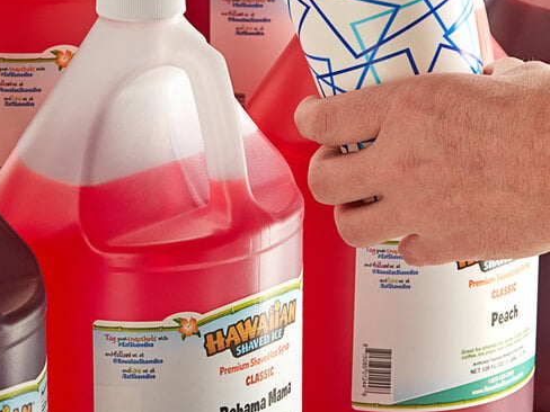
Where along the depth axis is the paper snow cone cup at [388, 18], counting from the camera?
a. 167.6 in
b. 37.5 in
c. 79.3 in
b
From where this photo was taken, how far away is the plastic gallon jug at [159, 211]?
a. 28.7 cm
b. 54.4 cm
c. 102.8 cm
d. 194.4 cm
c
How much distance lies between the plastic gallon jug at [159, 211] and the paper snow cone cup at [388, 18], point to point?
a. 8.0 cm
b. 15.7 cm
b
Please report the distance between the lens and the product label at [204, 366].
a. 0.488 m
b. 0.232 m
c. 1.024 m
c
